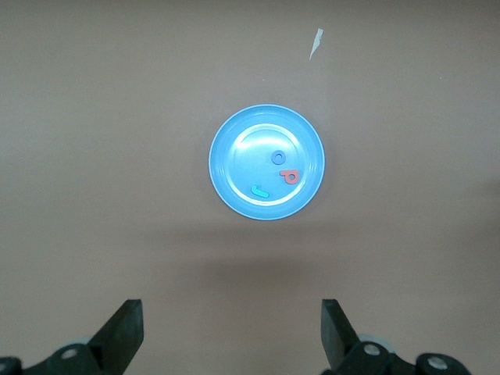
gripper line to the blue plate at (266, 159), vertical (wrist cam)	3.3 in up
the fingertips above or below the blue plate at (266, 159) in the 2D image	Below
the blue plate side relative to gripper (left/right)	Right
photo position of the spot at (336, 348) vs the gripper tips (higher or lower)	Lower
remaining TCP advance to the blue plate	15.1 in
